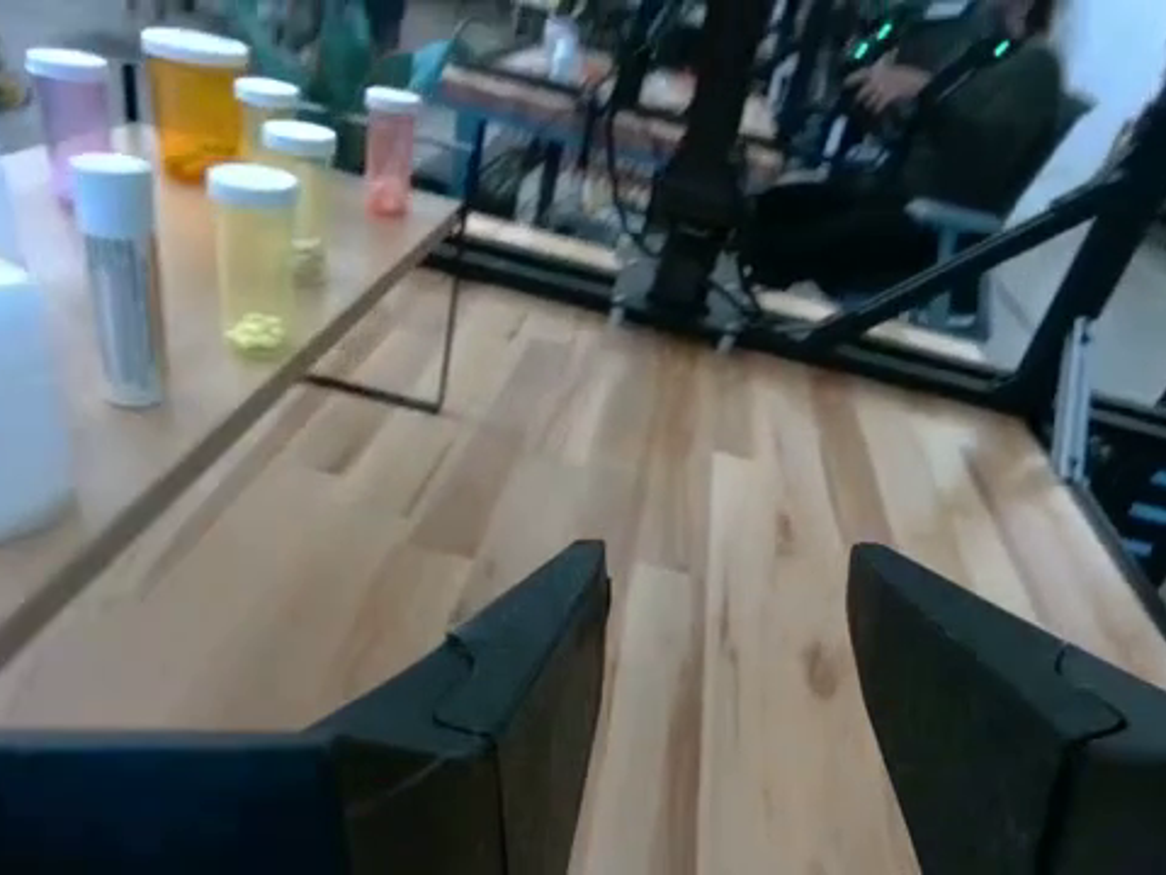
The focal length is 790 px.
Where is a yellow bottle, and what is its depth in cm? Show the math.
Position in the image: (253, 190)
Edges: (252, 166), (252, 353)
Apparent size = 353 − 166 = 187 px
True size ≈ 6.4 cm
Distance = focal length × true size ÷ apparent size = 790 × 6.4 ÷ 187 = 27.0 cm
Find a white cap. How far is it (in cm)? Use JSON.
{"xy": [176, 44], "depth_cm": 37.5}
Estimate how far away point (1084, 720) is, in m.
0.062
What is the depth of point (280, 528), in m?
0.420
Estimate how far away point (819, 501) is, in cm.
57.5
